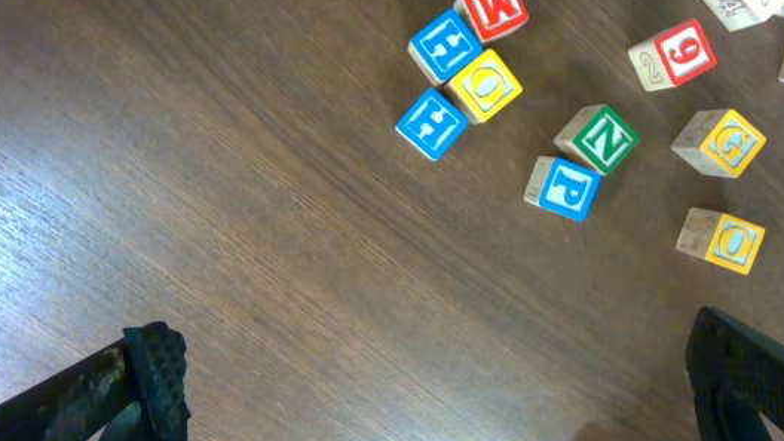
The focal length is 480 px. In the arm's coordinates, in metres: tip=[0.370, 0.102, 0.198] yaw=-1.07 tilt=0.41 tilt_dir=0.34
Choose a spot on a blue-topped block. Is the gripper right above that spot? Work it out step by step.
Blue-topped block: pixel (444, 48)
Going straight down, the gripper lands at: (397, 216)
Gap right in the image ≈ 0.025 m
Gap up in the image ≈ 0.098 m
Image right, in the arm's axes = (cos(yaw), sin(yaw)) = (cos(-1.07), sin(-1.07)) = (0.480, -0.877)
Image up, in the arm's axes = (-sin(yaw), cos(yaw)) = (0.877, 0.480)
Move = gap right * image right + gap up * image up = 0.025 * (0.480, -0.877) + 0.098 * (0.877, 0.480) = (0.098, 0.025) m
Goal = tip + move = (0.370, 0.102) + (0.098, 0.025) = (0.468, 0.127) m
Distance to move = sqrt(0.098^2 + 0.025^2) = 0.101 m
Lined up (within 0.02 m)? 0.101 >= 0.02, so no
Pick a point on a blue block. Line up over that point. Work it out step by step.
Blue block: pixel (431, 125)
Going straight down, the gripper lands at: (397, 216)
Gap right in the image ≈ 0.019 m
Gap up in the image ≈ 0.055 m
Image right, in the arm's axes = (cos(yaw), sin(yaw)) = (cos(-1.07), sin(-1.07)) = (0.480, -0.877)
Image up, in the arm's axes = (-sin(yaw), cos(yaw)) = (0.877, 0.480)
Move = gap right * image right + gap up * image up = 0.019 * (0.480, -0.877) + 0.055 * (0.877, 0.480) = (0.057, 0.010) m
Goal = tip + move = (0.370, 0.102) + (0.057, 0.010) = (0.427, 0.112) m
Distance to move = sqrt(0.057^2 + 0.010^2) = 0.058 m
Lined up before the move (within 0.02 m)? 0.058 >= 0.02, so no
